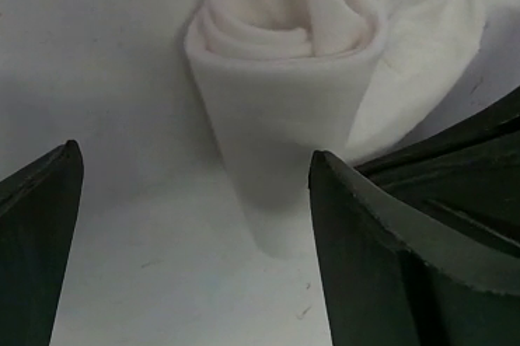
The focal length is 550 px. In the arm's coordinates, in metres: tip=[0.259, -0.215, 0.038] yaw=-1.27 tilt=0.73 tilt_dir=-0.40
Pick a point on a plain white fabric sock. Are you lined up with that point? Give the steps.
Plain white fabric sock: pixel (328, 44)
Where the gripper would land if it went straight down: (152, 124)
Offset right in the picture ≈ 0.044 m
Offset up in the picture ≈ 0.027 m
Picture right, in the arm's axes = (cos(yaw), sin(yaw)) = (cos(-1.27), sin(-1.27)) = (0.296, -0.955)
Picture up, in the arm's axes = (-sin(yaw), cos(yaw)) = (0.955, 0.296)
Move = offset right * picture right + offset up * picture up = 0.044 * (0.296, -0.955) + 0.027 * (0.955, 0.296) = (0.039, -0.034) m
Goal = tip + move = (0.259, -0.215) + (0.039, -0.034) = (0.298, -0.249) m
Distance to move = sqrt(0.039^2 + (-0.034)^2) = 0.052 m
Lined up (within 0.02 m)? 0.052 >= 0.02, so no
